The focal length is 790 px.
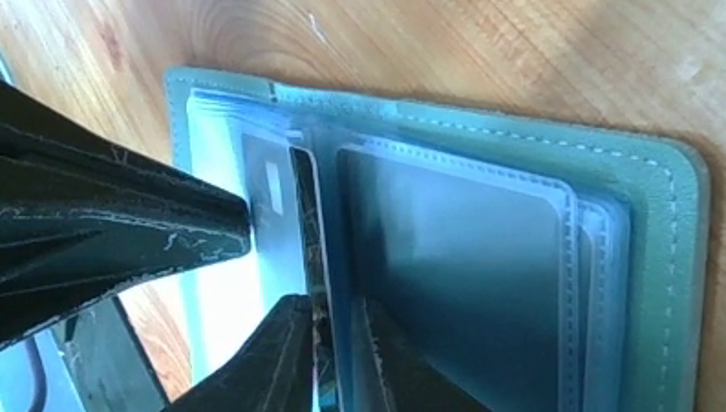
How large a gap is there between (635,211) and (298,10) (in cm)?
8.8

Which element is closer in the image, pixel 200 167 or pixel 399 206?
pixel 399 206

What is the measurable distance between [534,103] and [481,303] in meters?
0.034

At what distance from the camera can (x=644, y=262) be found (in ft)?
0.346

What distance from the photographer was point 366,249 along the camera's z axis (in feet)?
0.513

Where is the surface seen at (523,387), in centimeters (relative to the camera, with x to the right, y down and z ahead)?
(2.6, 2.9, 12.7)

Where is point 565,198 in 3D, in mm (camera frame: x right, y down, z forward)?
(29, -1, 112)

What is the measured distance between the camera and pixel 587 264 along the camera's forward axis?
0.363 feet

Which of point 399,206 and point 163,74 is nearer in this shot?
point 399,206

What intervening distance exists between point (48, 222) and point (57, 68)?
184mm

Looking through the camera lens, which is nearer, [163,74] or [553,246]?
[553,246]

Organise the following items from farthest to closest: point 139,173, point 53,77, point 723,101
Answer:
point 53,77
point 139,173
point 723,101

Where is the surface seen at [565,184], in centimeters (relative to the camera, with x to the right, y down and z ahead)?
(2.9, -0.3, 11.3)

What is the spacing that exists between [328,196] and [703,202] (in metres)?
0.078

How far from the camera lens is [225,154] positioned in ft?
0.656

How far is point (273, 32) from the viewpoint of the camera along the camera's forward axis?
175mm

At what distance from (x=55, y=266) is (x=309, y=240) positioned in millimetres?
62

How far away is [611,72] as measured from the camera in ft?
0.350

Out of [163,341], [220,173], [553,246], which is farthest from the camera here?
[163,341]

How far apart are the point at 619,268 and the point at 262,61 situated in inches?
4.10

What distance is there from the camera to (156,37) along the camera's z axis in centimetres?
22.9

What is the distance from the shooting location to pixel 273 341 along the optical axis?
0.113 m

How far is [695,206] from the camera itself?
99mm
